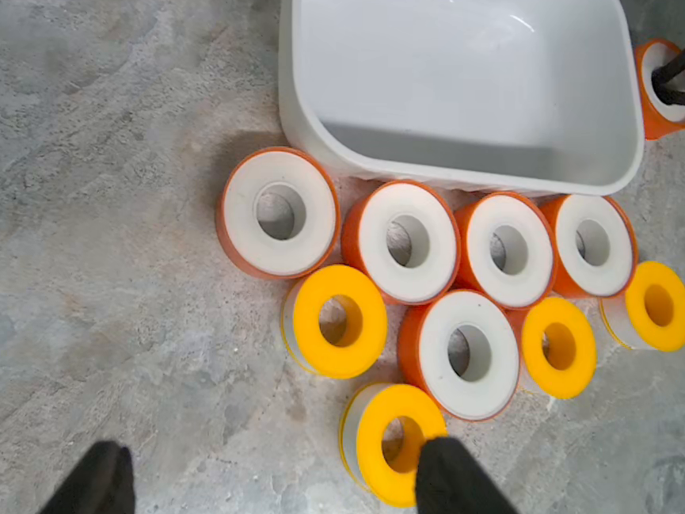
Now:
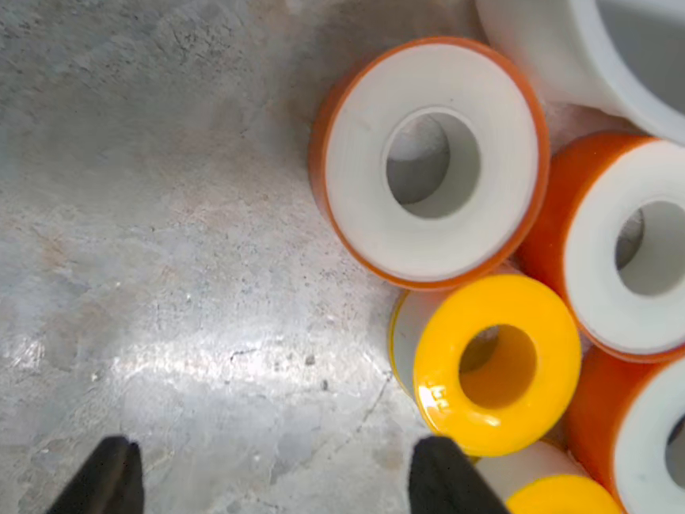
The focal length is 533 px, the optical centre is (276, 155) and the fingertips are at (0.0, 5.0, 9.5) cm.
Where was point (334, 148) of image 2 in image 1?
[227, 209]
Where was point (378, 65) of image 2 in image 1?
[242, 166]
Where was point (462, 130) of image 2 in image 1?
[292, 192]
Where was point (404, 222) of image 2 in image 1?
[272, 243]
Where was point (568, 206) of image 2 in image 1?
[355, 223]
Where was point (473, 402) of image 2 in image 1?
[331, 345]
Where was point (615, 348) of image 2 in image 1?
[402, 299]
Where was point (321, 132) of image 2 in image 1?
[220, 205]
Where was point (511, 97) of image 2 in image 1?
[313, 173]
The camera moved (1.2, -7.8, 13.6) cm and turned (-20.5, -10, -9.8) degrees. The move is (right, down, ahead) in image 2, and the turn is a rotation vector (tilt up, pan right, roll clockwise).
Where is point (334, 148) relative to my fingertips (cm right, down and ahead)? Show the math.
Same point in image 1: (227, 209)
Lens distortion: small
With the camera's turn undone = (227, 209) rotated by (20.5, 10, 9.8) degrees = (329, 14)
Disparity in y = 14 − 148 = -134 px
Pixels from centre = 14 − 155 = -141 px
Depth = (focal length × move down − pixels from centre × move ahead) / disparity = (533 × (-7.8) − (-141) × 13.6) / (-134) = (-4157.4 − (-1917.6)) / (-134) = -2239.8 / (-134) = 16.7 cm
Right of the camera = (x − centre x) × depth / focal length = (334 − 276) × 16.7 / 533 = 1.8 cm
Down from the camera = (y − centre y) × depth / focal length = (148 − 155) × 16.7 / 533 = -0.2 cm
From the fingertips = (right, down, depth) − fingertips = (1.8, -0.2, 16.7) − (0.0, 5.0, 9.5) = (1.8, -5.2, 7.2) cm
Would the fingertips close on that exact spot? no
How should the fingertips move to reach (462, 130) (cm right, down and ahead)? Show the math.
Same point in image 1: (292, 192)
Lens distortion: small
With the camera's turn undone = (292, 192) rotated by (20.5, 10, 9.8) degrees = (400, 7)
Disparity in y = 7 − 130 = -123 px
Pixels from centre = 7 − 155 = -148 px
Depth = (focal length × move down − pixels from centre × move ahead) / disparity = (533 × (-7.8) − (-148) × 13.6) / (-123) = (-4157.4 − (-2012.8)) / (-123) = -2144.6 / (-123) = 17.4 cm
Right of the camera = (x − centre x) × depth / focal length = (462 − 276) × 17.4 / 533 = 6.1 cm
Down from the camera = (y − centre y) × depth / focal length = (130 − 155) × 17.4 / 533 = -0.8 cm
From the fingertips = (right, down, depth) − fingertips = (6.1, -0.8, 17.4) − (0.0, 5.0, 9.5) = (6.1, -5.8, 7.9) cm
Would the fingertips close on that exact spot? no
